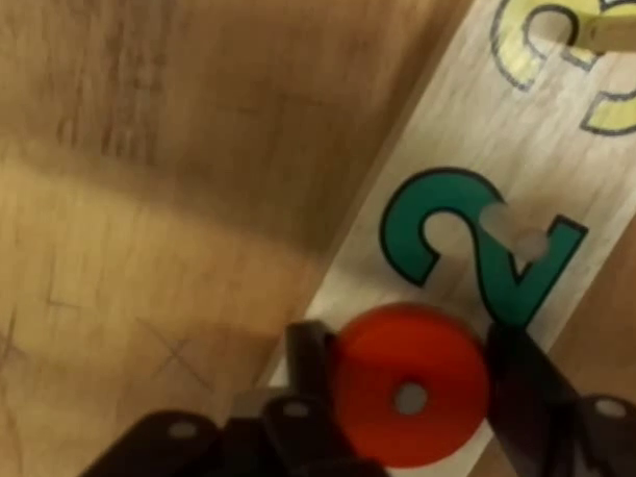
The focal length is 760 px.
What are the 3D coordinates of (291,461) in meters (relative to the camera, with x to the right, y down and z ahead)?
(-0.004, 0.032, 0.108)

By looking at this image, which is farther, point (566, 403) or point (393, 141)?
point (393, 141)

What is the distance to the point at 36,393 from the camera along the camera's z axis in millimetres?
178

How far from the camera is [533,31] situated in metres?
0.162

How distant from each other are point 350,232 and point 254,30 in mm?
48

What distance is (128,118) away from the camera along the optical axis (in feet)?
0.537

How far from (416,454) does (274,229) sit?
0.191 feet

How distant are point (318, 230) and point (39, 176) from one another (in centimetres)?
6.3

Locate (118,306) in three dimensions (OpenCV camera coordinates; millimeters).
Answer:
(-47, 16, 174)

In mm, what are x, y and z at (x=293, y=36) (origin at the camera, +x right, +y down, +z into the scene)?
(-6, -42, 162)

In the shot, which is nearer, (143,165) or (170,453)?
(170,453)

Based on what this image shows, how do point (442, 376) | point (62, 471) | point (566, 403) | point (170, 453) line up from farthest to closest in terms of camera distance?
point (62, 471)
point (442, 376)
point (566, 403)
point (170, 453)

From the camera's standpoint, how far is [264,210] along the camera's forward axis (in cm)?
17.2

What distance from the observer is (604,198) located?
0.562 feet

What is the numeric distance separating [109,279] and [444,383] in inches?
3.08

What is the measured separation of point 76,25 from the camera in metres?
0.158

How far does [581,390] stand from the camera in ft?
0.626

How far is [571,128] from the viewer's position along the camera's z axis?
0.166m

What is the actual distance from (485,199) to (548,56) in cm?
3.2

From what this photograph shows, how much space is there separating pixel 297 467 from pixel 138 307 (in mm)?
82

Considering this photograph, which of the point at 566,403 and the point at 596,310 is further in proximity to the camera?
the point at 596,310

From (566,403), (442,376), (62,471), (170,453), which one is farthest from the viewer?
(62,471)

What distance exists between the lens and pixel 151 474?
105mm
